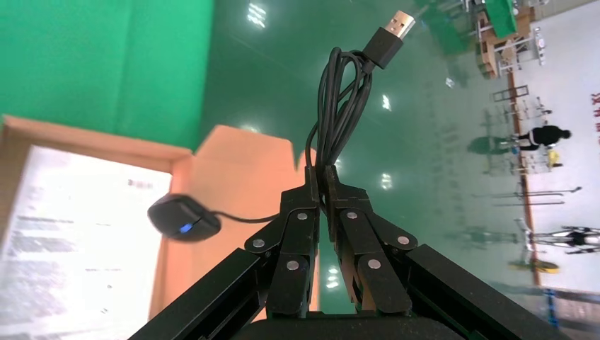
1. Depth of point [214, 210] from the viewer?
about 15.2 inches
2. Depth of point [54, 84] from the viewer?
about 13.3 inches
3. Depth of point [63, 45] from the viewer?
about 13.7 inches
